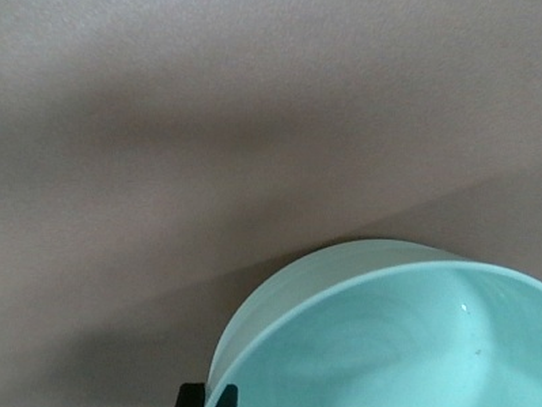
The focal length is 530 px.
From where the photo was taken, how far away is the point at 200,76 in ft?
0.464

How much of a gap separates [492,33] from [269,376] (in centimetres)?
12.4

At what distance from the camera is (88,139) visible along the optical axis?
143 millimetres

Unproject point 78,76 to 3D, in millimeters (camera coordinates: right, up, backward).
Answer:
(-51, 33, -137)

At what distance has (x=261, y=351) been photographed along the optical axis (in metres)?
0.173

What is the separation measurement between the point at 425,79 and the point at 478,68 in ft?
0.050

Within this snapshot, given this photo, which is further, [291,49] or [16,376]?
[16,376]

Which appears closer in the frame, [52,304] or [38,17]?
[38,17]

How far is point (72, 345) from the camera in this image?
0.533 feet

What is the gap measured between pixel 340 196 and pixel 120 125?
0.066 m

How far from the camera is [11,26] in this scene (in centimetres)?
13.1

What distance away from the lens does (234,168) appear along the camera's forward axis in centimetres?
15.1

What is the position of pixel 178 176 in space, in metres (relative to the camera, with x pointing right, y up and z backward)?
(-0.026, 0.008, -0.149)

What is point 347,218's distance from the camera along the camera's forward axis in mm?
160

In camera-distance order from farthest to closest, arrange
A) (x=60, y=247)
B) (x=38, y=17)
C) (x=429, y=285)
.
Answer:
(x=429, y=285), (x=60, y=247), (x=38, y=17)

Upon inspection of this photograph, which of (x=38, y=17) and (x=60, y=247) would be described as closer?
(x=38, y=17)

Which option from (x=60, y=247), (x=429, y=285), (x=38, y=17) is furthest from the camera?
(x=429, y=285)

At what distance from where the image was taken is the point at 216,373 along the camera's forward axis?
14.1 centimetres

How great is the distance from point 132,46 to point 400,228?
0.094 metres

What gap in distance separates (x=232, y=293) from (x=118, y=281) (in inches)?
1.39

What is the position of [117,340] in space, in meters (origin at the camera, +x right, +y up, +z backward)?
(-0.049, -0.044, -0.164)

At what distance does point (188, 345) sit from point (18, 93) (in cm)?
9.1

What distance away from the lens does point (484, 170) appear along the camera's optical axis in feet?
0.529
